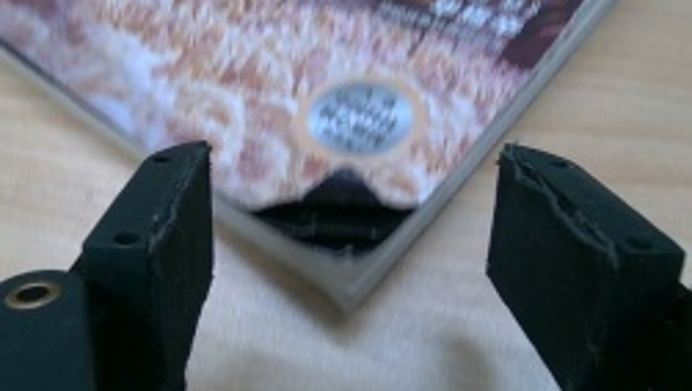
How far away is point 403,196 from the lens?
12.8cm

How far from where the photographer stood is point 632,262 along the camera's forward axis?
69mm

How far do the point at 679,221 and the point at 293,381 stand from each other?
90 millimetres

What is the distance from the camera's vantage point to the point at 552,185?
3.28 inches

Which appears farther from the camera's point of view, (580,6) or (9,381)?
(580,6)

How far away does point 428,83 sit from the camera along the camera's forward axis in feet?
0.48

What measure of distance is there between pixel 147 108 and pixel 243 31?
36mm

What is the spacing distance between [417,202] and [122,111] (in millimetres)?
77

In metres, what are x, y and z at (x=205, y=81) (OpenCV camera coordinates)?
(-0.037, -0.030, 0.153)

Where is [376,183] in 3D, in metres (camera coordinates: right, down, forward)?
(0.006, -0.003, 0.130)

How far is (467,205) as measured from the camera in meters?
0.14

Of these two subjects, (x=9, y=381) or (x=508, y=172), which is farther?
(x=508, y=172)

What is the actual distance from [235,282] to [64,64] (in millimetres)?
82

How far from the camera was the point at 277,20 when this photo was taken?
16.6 cm

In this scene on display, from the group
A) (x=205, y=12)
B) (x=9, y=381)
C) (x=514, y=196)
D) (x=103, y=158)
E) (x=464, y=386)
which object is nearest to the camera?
(x=9, y=381)

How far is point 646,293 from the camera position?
70 mm

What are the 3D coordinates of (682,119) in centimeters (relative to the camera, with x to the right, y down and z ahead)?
(8.3, -1.9, 15.3)

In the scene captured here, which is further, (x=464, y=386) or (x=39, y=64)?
(x=39, y=64)

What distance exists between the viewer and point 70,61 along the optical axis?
0.16 meters

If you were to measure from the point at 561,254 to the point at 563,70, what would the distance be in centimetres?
9.9

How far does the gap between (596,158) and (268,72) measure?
83 millimetres

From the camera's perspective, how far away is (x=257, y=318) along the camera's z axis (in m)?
0.12

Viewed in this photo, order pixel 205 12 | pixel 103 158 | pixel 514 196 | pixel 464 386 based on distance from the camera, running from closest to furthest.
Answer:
pixel 514 196, pixel 464 386, pixel 103 158, pixel 205 12
